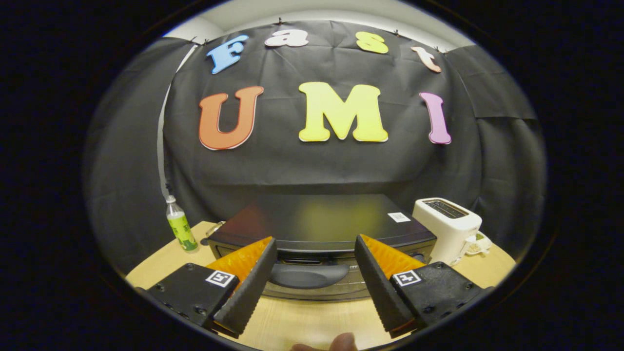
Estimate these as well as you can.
From where this photo was taken, how far away is the black toaster oven at pixel (319,222)? Use centimetres. Answer in JSON. -> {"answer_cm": 24.1}
What is the depth value of the spot at pixel (353,263)? Use centimetres. Answer in JSON. -> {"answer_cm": 16.5}
Please report the distance between the lens and the spot at pixel (282,236). Use centimetres. Answer in JSON. -> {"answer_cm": 19.7}
Estimate the camera's range to the spot at pixel (307,254). Use centimetres. Answer in JSON. -> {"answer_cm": 16.5}
Compute the depth of the spot at pixel (408,104) in camera coordinates. Use centimetres. Answer in JSON. -> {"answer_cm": 54.3}
I want to know how far the spot at pixel (420,125) is from the camera. Use centimetres. Answer in JSON. -> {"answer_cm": 54.3}
